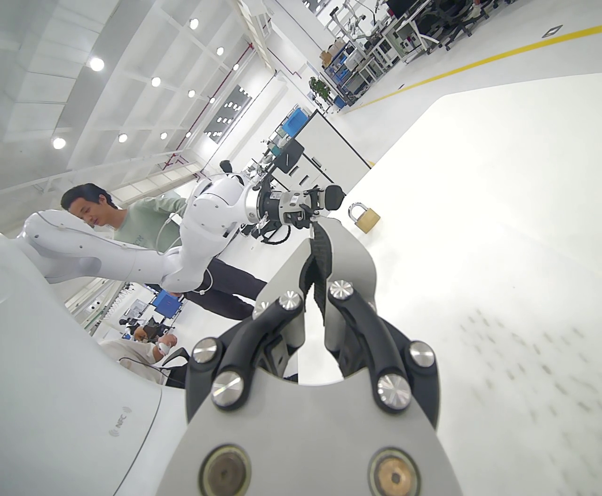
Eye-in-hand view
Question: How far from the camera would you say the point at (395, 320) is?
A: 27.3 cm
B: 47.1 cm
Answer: A

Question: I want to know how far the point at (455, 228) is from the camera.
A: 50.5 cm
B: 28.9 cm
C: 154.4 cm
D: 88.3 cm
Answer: B

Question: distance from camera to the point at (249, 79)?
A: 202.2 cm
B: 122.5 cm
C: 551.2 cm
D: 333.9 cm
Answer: C

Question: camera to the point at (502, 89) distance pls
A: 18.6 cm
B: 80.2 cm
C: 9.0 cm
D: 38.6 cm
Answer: D

